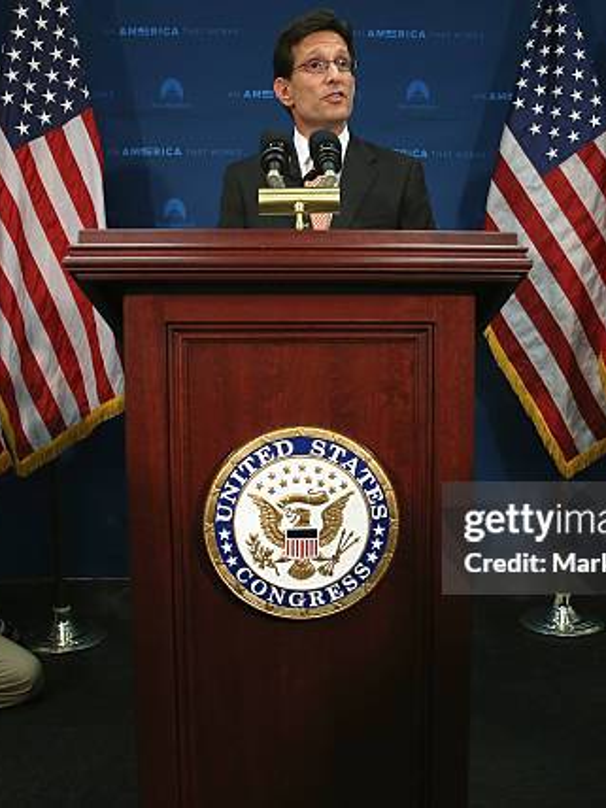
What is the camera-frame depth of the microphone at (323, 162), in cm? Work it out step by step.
Edges: (323, 130), (330, 186)
Real span parallel to the image plane ≈ 7.9 cm
Span in pixels = √((330 − 323)² + (186 − 130)²) = 56 px
Focal length ≈ 990 px
Distance from the camera = focal length × real span ÷ span in pixels = 990 × 7.9 ÷ 56 = 139.7 cm
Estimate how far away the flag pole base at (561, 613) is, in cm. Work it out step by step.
Edges: (521, 622), (602, 622)
Real span parallel to the image plane ≈ 26.9 cm
Span in pixels = 602 − 521 = 81 px
Distance from the camera = focal length × real span ÷ span in pixels = 990 × 26.9 ÷ 81 = 328.8 cm
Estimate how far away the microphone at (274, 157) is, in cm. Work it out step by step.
Edges: (274, 132), (274, 188)
Real span parallel to the image plane ≈ 7.8 cm
Span in pixels = 188 − 132 = 56 px
Distance from the camera = focal length × real span ÷ span in pixels = 990 × 7.8 ÷ 56 = 137.9 cm
